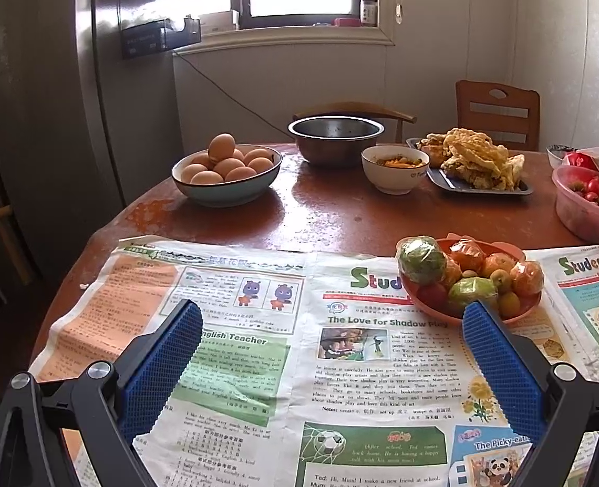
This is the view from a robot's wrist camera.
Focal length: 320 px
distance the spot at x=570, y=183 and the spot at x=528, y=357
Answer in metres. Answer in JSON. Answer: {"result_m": 0.588}
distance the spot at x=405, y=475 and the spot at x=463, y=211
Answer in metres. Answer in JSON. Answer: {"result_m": 0.399}
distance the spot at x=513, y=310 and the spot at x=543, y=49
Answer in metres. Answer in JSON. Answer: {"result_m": 1.321}
